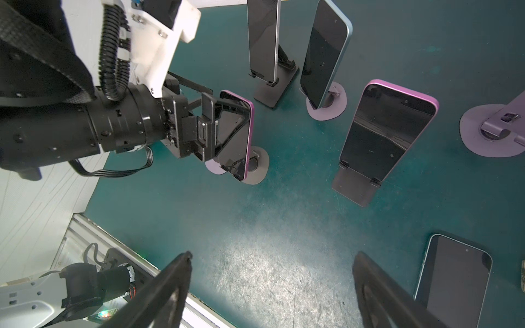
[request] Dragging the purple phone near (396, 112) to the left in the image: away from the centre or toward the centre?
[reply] toward the centre
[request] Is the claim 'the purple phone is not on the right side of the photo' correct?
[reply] no
